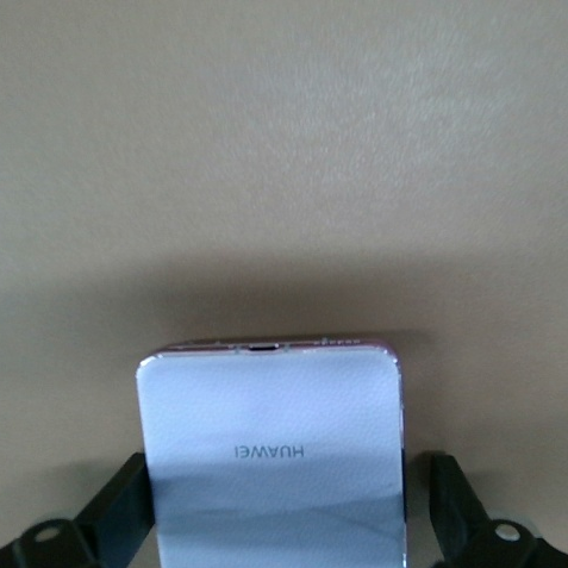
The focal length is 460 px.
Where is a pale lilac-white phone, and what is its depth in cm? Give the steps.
Position in the image: (274, 439)
Endpoints: (146, 460), (401, 454)
Size in pixels = sqrt((401 - 146)^2 + (460 - 454)^2) = 255 px
True size: about 7.1 cm
Distance = focal length * true size / size in pixels = 460 * 7.1 / 255 = 12.8 cm
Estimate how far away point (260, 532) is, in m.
0.131
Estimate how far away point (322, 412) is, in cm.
12.7
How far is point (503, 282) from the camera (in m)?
0.136
